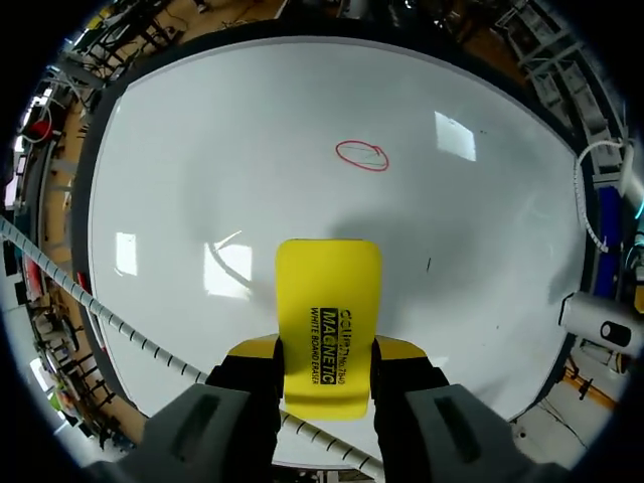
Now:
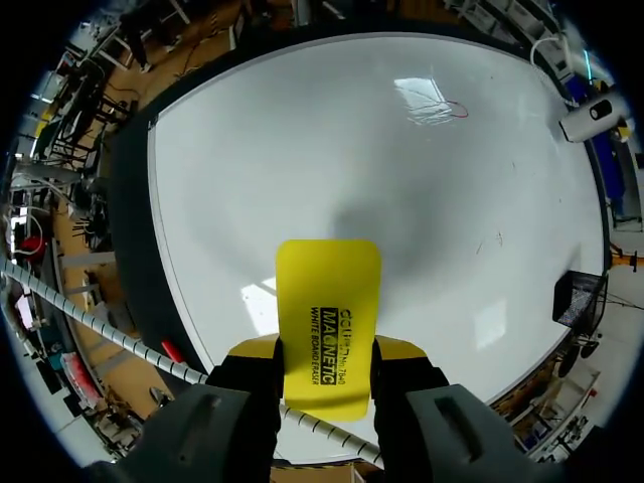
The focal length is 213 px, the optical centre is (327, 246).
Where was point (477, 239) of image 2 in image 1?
hidden
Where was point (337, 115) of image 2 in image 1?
[210, 137]
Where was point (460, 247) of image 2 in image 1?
[272, 325]
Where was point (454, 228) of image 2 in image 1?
[270, 304]
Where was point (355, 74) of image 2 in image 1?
[259, 89]
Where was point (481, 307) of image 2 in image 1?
hidden
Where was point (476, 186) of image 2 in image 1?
hidden
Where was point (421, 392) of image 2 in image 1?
on the gripper
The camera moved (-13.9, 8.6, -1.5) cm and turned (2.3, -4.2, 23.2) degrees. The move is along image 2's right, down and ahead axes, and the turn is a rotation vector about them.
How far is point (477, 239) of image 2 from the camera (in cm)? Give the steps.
Match in image 1: hidden, so can't triangulate
Depth by eye ~ 18.5 cm
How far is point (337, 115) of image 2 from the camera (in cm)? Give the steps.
Match in image 1: (210, 137)
Lens distortion: too large to triangulate
Depth by eye ~ 18.5 cm
